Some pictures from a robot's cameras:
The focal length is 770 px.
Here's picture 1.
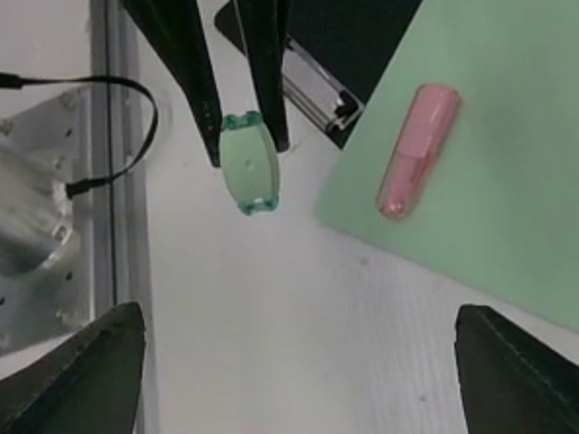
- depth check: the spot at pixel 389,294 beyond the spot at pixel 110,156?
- No
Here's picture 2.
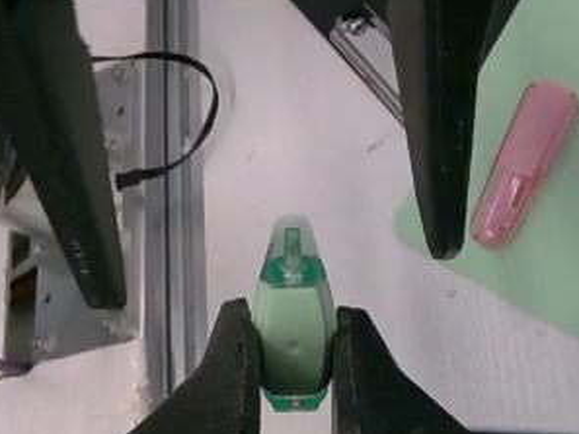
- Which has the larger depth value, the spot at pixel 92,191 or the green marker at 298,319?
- The spot at pixel 92,191
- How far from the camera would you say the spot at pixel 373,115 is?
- 429 millimetres
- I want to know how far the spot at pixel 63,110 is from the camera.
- 146 millimetres
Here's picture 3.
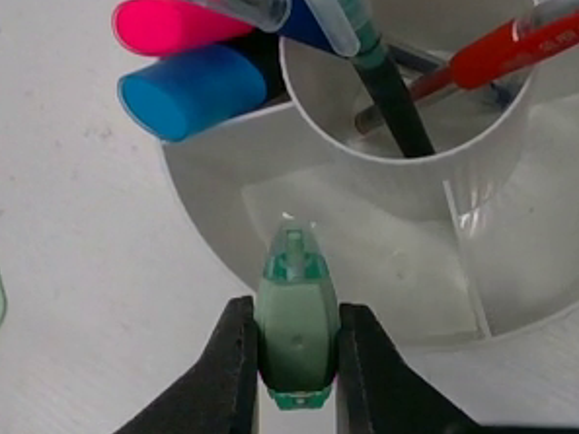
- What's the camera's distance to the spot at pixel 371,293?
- 282 millimetres
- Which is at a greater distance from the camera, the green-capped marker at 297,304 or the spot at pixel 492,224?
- The spot at pixel 492,224
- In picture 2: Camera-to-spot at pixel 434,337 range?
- 372 millimetres
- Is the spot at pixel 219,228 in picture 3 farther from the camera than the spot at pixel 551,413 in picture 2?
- No
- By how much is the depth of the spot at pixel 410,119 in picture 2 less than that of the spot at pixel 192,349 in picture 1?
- 308 millimetres
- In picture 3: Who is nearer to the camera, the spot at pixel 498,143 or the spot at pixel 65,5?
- The spot at pixel 498,143
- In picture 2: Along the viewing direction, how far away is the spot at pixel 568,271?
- 347 millimetres
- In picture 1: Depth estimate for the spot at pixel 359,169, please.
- 465 millimetres
